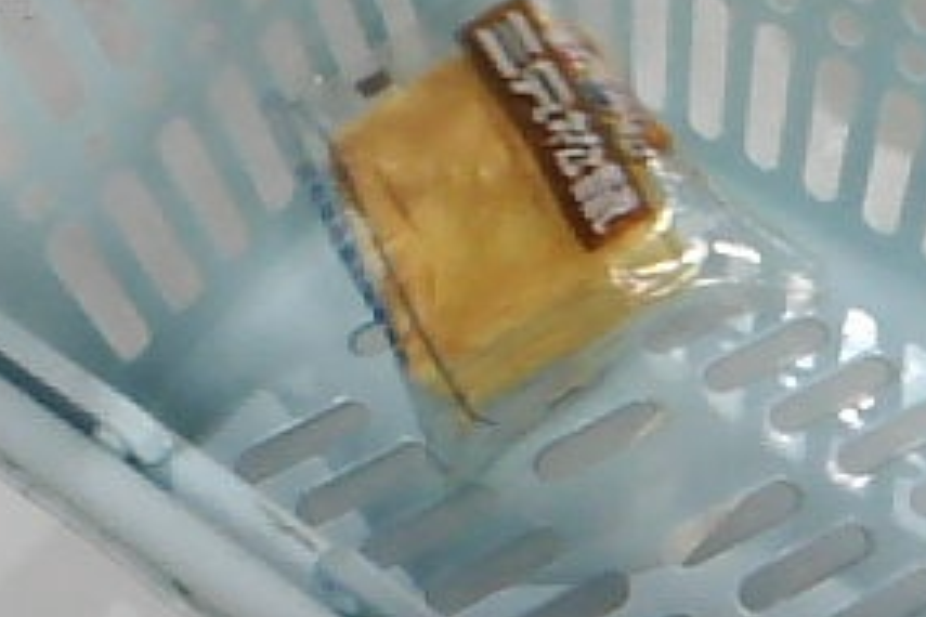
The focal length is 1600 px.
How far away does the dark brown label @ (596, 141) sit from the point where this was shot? 40 cm
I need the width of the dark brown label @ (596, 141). 3 cm
